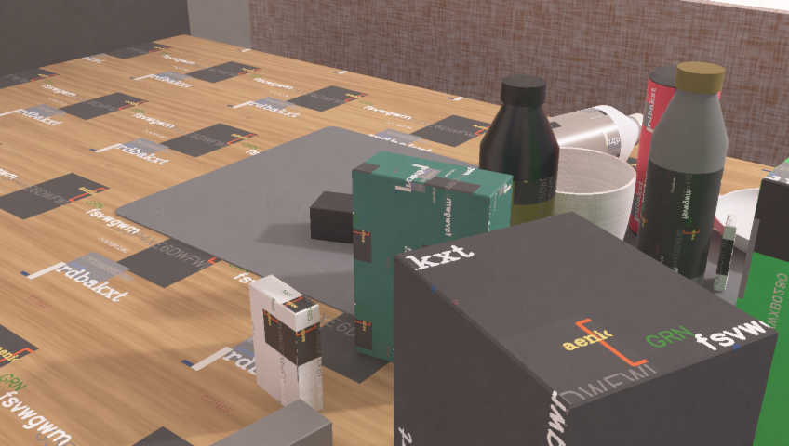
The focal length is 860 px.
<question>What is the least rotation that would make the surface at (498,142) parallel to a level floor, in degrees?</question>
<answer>64</answer>
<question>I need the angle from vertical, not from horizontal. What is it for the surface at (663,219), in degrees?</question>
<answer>0</answer>
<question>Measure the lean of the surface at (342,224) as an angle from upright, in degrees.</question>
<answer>0</answer>
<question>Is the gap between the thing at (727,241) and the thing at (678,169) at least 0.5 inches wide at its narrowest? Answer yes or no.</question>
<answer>no</answer>
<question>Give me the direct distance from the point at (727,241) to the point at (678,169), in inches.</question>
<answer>2.8</answer>
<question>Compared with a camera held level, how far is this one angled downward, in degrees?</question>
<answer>26</answer>
